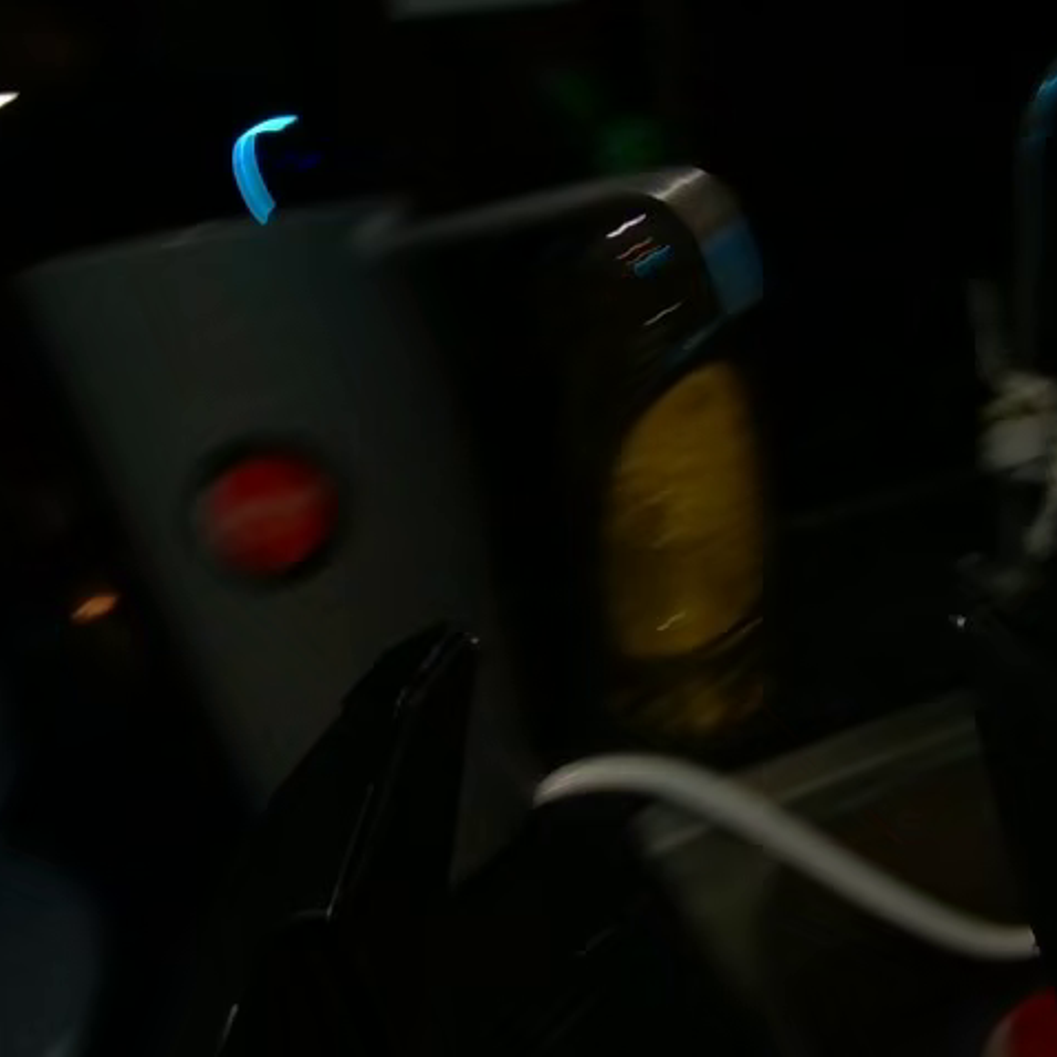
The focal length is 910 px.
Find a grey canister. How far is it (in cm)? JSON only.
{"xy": [277, 527], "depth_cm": 26.3}
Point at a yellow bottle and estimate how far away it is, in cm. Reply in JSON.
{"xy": [675, 540], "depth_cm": 40.2}
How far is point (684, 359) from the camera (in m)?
0.371
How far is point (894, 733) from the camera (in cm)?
41.8
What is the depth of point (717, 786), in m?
0.375
